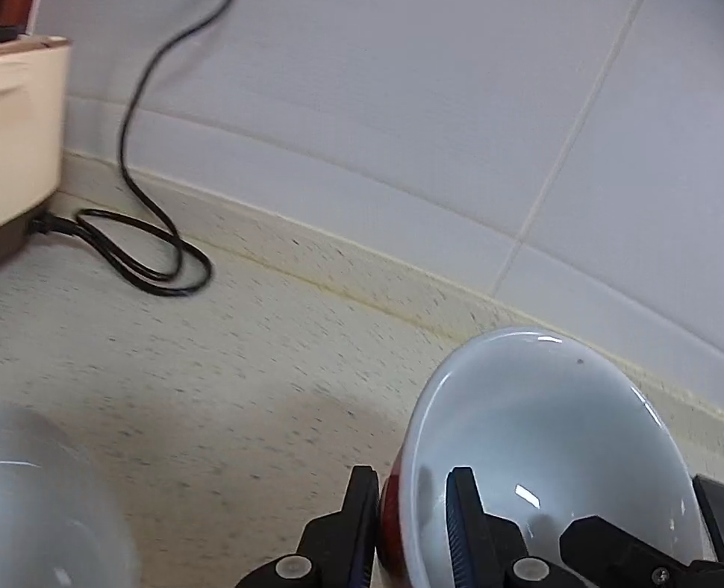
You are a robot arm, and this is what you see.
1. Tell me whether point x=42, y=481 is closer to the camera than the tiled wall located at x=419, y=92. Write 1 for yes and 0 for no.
1
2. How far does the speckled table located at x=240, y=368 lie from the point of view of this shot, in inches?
10.6 in.
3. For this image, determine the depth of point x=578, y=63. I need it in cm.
27.8 cm.
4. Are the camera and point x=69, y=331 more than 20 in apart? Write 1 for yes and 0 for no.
0
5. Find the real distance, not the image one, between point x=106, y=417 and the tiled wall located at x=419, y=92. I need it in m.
0.292 m.
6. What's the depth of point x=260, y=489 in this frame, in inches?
7.9 in.
